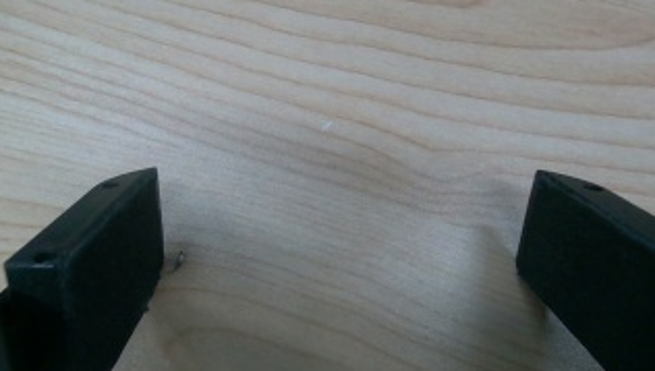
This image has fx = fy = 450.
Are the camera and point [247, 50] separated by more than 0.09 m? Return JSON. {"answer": true}
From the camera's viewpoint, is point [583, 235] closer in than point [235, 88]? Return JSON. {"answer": true}
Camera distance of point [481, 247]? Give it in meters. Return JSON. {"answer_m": 0.138}
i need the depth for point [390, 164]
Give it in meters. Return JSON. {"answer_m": 0.143}
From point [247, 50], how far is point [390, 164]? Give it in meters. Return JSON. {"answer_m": 0.061}
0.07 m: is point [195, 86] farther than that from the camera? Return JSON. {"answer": true}
